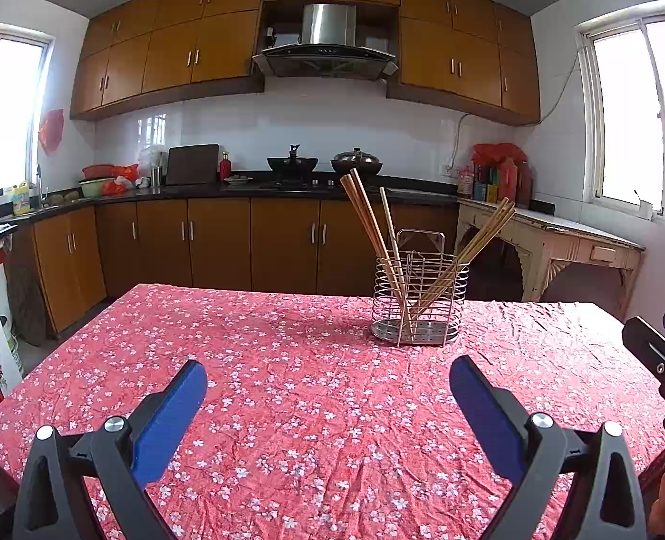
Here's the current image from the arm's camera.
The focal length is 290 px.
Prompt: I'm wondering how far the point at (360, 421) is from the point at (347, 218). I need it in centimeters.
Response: roughly 133.3 cm

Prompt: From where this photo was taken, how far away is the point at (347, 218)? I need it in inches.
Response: roughly 60.4 in

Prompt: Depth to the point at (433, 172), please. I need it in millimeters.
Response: roughly 1993 mm

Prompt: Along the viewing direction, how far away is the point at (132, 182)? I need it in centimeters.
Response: roughly 180.1 cm

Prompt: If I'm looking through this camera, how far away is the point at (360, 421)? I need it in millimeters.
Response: roughly 272 mm

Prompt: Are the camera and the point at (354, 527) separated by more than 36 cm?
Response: no

